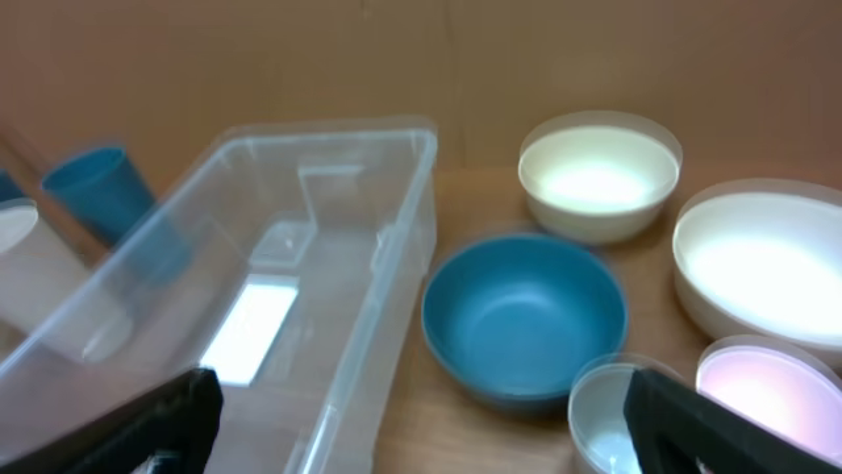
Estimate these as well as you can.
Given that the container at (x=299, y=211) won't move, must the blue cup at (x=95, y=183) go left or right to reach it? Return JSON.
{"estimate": "right"}
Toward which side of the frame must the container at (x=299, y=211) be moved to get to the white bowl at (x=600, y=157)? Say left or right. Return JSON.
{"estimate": "right"}
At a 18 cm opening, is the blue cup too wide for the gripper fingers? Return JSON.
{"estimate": false}
